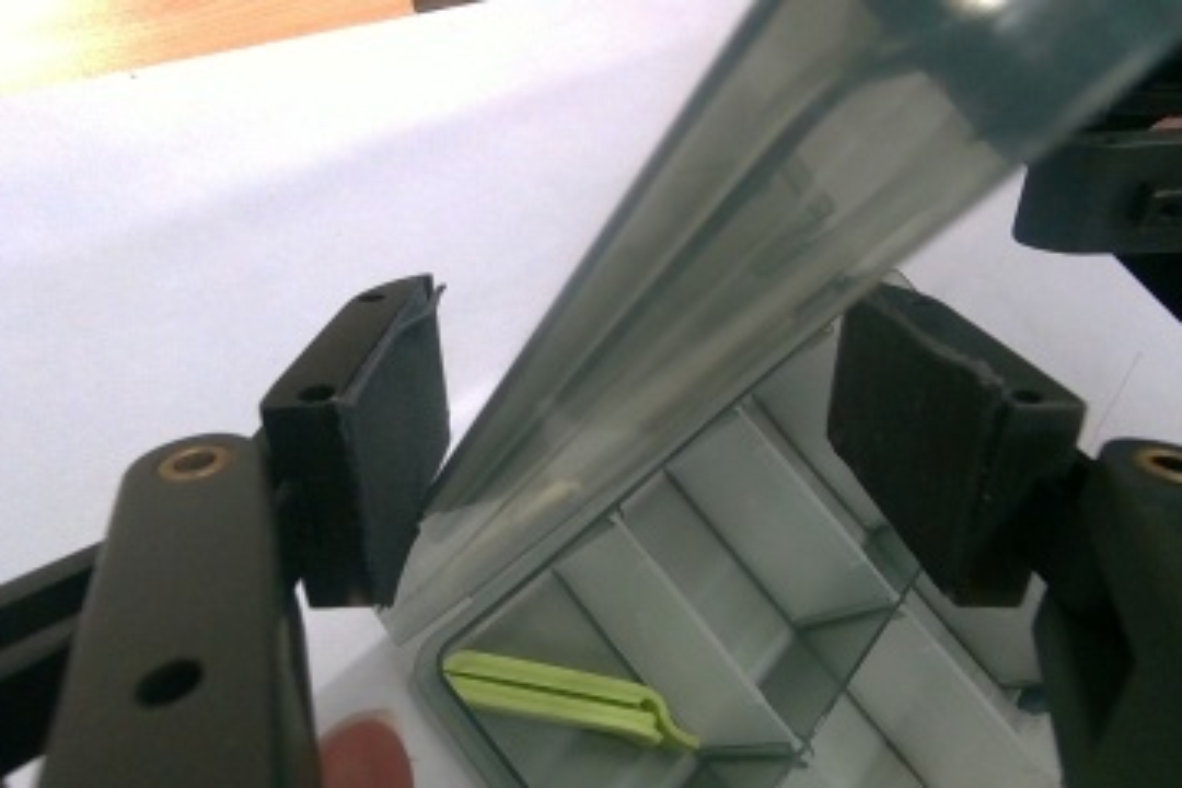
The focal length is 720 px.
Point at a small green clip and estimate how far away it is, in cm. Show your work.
Pixel: (503, 684)
Endpoints: (446, 671), (670, 720)
Apparent size = √((670 - 446)² + (720 - 671)²) = 229 px
Actual size ≈ 5.4 cm
Depth = focal length × actual size / apparent size = 720 × 5.4 / 229 = 17.0 cm
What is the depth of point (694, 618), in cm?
15.1
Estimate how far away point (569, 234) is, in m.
0.24
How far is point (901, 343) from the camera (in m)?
0.09
